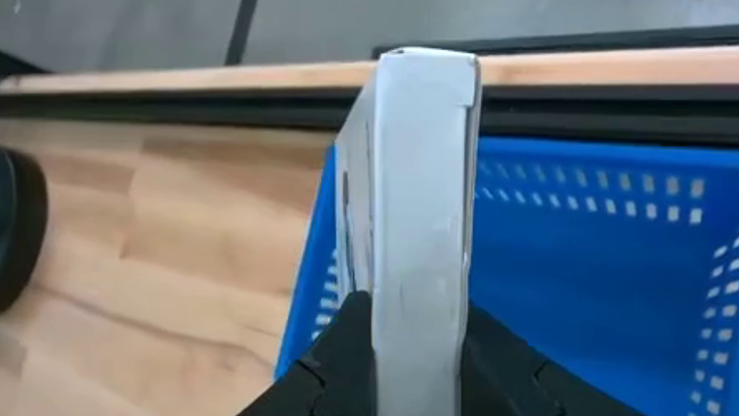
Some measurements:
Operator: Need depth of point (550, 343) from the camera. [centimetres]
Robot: 22.1cm.
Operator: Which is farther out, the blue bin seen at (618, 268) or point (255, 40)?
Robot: Point (255, 40).
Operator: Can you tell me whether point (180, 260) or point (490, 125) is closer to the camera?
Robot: Point (490, 125).
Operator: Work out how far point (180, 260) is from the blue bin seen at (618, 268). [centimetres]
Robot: 26.0cm.
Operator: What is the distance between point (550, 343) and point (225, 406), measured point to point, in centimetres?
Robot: 18.6cm.
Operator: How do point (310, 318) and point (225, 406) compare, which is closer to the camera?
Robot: Point (310, 318).
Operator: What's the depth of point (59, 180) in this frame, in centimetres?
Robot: 44.7cm.
